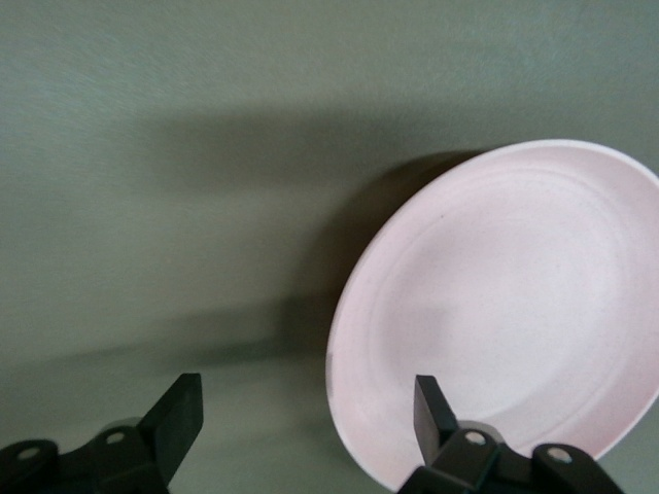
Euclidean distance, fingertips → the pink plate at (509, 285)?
Roughly 12.2 centimeters
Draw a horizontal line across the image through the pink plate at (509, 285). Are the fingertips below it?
Yes
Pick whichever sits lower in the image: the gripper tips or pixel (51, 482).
Pixel (51, 482)
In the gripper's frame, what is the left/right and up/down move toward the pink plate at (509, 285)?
10.4 centimeters right, 4.0 centimeters up
